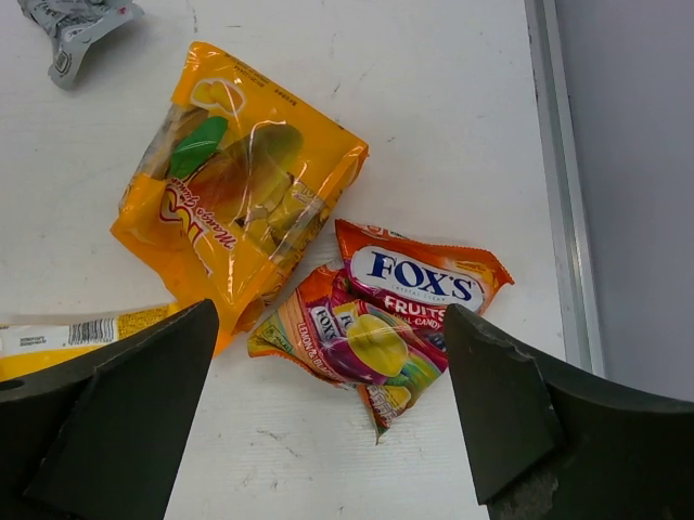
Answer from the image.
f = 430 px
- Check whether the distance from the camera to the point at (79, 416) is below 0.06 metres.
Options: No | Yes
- No
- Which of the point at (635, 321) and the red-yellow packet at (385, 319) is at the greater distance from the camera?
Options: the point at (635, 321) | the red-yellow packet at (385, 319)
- the point at (635, 321)
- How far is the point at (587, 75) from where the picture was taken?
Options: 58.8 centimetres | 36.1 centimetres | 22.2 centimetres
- 36.1 centimetres
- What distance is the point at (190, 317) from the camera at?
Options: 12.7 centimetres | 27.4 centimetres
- 12.7 centimetres
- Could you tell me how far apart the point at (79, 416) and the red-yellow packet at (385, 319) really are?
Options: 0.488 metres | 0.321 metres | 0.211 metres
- 0.211 metres
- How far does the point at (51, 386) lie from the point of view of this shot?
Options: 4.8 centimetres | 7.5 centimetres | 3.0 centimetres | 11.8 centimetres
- 7.5 centimetres
